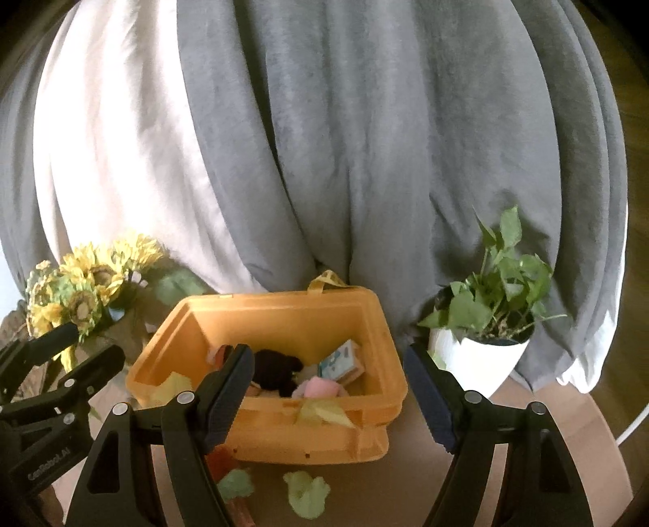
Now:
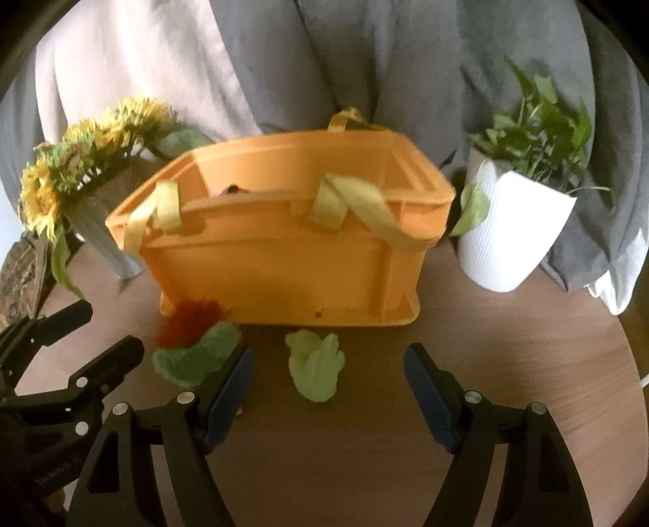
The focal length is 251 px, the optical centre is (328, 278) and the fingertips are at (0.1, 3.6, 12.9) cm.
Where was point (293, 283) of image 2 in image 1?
[286, 433]
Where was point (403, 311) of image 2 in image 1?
[374, 450]
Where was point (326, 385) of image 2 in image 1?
[316, 508]
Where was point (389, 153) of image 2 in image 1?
[361, 311]
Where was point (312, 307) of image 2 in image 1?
[302, 451]
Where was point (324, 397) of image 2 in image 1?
[315, 515]
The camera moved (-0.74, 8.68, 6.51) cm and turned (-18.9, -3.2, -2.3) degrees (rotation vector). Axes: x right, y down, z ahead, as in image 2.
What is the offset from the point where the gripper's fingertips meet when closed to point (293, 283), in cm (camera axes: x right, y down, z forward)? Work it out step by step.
Match in image 1: (286, 433)
Lens distortion: too large to triangulate
Estimated depth ≈ 21.0 cm
Right of the camera = (x - centre x) · depth / focal length = (293 - 328) · 21.0 / 251 = -2.9 cm
Down from the camera = (y - centre y) · depth / focal length = (283 - 278) · 21.0 / 251 = 0.4 cm
Offset = (right, down, depth) - fingertips = (-2.9, 0.4, 21.0) - (0.1, 3.6, 12.9) = (-3.0, -3.2, 8.1) cm
Is that point where the fingertips would close? no
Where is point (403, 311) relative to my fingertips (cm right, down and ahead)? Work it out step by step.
Match in image 1: (374, 450)
Lens distortion: too large to triangulate
Estimated depth ≈ 22.9 cm
Right of the camera ≈ 7.1 cm
Down from the camera ≈ 3.1 cm
Offset = (right, down, depth) - fingertips = (7.1, 3.1, 22.9) - (0.1, 3.6, 12.9) = (7.0, -0.5, 10.0) cm
Is that point where the fingertips would close? no
